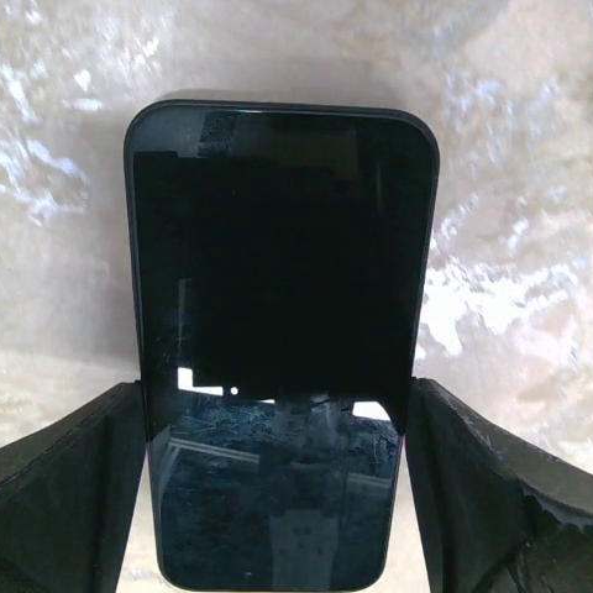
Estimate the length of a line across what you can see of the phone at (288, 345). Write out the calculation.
Physical size ≈ 7.0 cm
Edges: (138, 345), (414, 345)
Apparent size = 414 − 138 = 276 px
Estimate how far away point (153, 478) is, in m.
0.147
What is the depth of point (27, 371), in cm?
15.6
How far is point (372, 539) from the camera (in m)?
0.159
